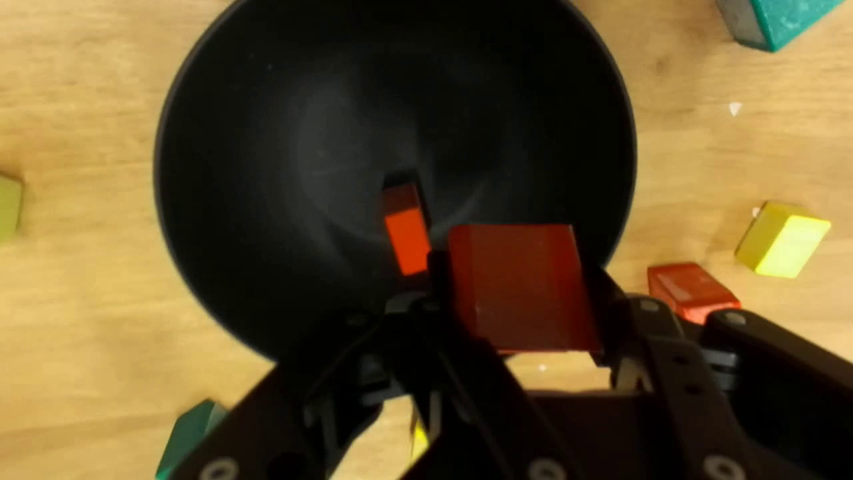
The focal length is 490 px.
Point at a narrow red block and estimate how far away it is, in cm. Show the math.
Pixel: (408, 241)
Edges: (396, 188), (417, 274)
Size in the image = sqrt((417 - 396)**2 + (274 - 188)**2) = 89 px
Real size ~ 4.2 cm
Depth = focal length * real size / size in the image = 490 * 4.2 / 89 = 23.1 cm
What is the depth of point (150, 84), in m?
0.204
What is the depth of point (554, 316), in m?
0.133
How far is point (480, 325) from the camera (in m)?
0.130
